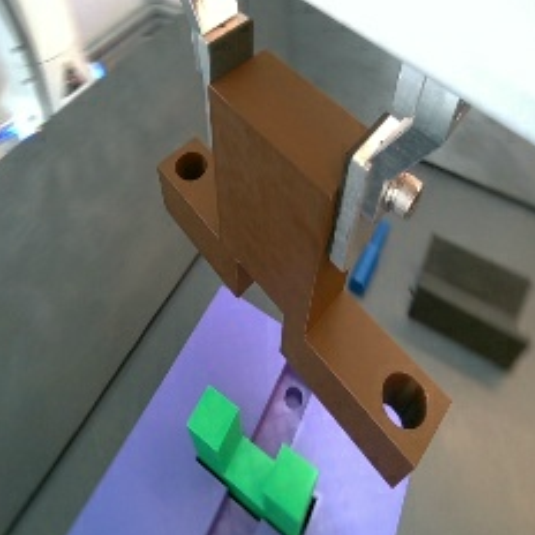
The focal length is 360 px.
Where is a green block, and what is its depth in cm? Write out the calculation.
Position in the image: (289, 487)
Edges: (267, 486), (310, 500)
Apparent span = sqrt((310 - 267)^2 + (500 - 486)^2) = 45 px
Actual span ≈ 3.2 cm
Depth = focal length * actual span / apparent span = 360 * 3.2 / 45 = 25.6 cm
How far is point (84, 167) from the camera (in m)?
0.406
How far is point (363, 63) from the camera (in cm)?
62.2
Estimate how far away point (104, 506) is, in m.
0.304
